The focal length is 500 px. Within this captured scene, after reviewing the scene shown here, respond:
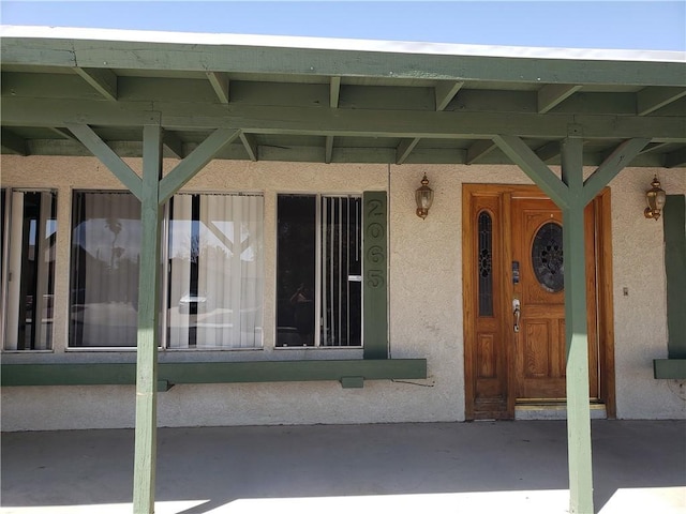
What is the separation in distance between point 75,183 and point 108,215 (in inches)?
16.8

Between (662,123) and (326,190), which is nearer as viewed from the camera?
(662,123)

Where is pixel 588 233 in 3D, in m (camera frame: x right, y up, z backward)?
(2.65, 0.25, -5.40)

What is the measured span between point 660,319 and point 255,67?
15.9ft

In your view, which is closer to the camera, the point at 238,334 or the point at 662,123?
the point at 662,123

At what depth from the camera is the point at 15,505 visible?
3266 mm

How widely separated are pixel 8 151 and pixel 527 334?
5.34 m

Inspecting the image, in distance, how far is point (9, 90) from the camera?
10.4ft

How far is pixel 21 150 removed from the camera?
465cm

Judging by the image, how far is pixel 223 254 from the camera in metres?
5.08

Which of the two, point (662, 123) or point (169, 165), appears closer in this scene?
point (662, 123)

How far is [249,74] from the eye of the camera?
10.4 ft

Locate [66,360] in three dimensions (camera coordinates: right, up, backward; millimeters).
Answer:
(-2631, -986, -4770)

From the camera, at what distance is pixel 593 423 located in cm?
509

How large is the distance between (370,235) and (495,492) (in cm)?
256

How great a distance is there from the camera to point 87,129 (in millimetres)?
3203

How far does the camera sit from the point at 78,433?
15.4ft

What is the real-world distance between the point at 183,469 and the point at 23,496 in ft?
3.46

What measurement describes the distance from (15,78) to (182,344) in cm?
272

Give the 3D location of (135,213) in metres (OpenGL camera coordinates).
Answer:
(-2.09, 0.44, -5.04)

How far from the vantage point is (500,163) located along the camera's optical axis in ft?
16.4
